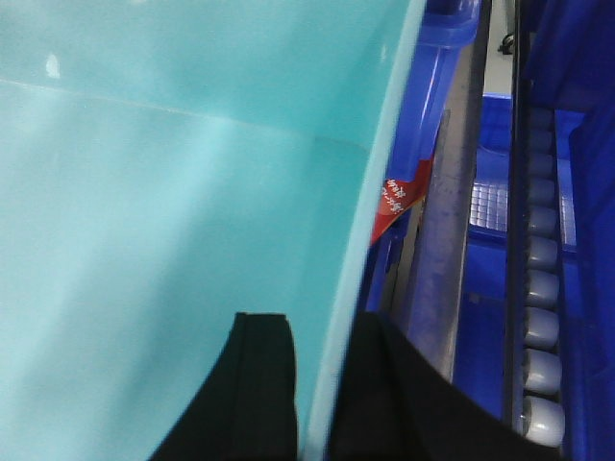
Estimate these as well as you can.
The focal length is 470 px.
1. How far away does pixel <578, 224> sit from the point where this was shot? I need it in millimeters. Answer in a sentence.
Relative to the camera, pixel <578, 224> sits at a depth of 417 millimeters.
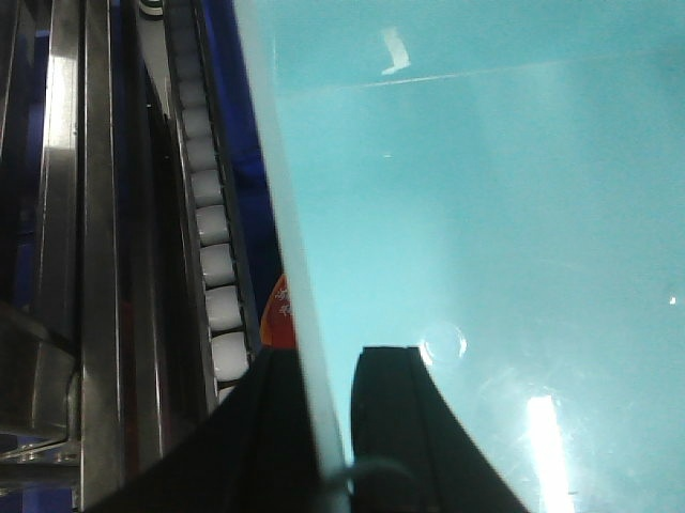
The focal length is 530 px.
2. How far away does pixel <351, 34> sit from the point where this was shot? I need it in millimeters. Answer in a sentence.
Relative to the camera, pixel <351, 34> sits at a depth of 211 millimeters.
